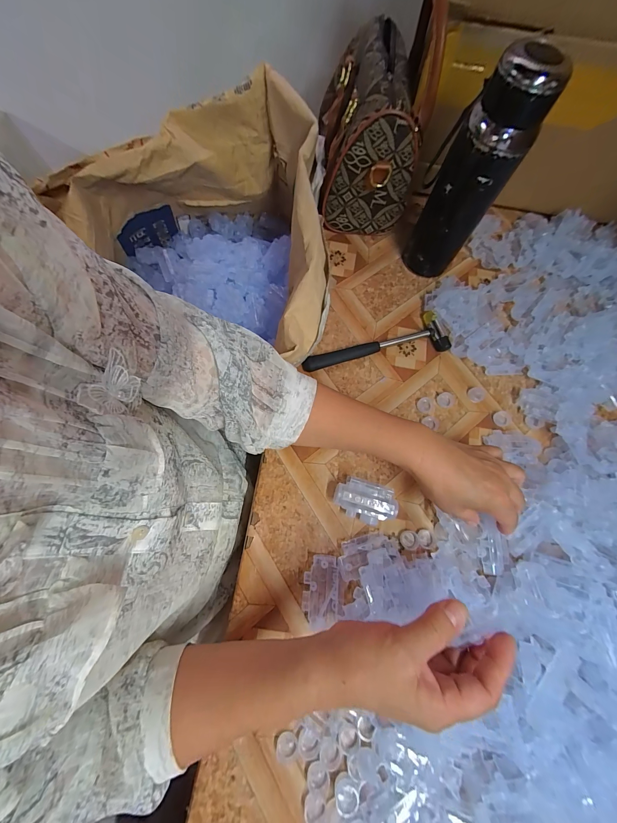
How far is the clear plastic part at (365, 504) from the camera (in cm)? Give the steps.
Opposite edges: (334, 491), (397, 513)
Physical size across the view ≈ 7.7 cm
Apparent size = √((397 - 334)² + (513 - 491)²) = 67 px
Focal length ≈ 300 px
Depth = focal length · physical size / apparent size = 300 · 7.7 / 67 = 34.5 cm
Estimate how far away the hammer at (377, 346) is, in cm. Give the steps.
Opposite edges: (308, 373), (443, 329)
Physical size across the view ≈ 19.8 cm
Apparent size = √((443 - 308)² + (373 - 329)²) = 142 px
Depth = focal length · physical size / apparent size = 300 · 19.8 / 142 = 41.8 cm
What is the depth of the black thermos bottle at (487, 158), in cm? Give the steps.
Opposite edges: (553, 45), (405, 266)
Physical size across the view ≈ 32.8 cm
Apparent size = √((553 - 405)² + (266 - 45)²) = 266 px
Depth = focal length · physical size / apparent size = 300 · 32.8 / 266 = 37.0 cm
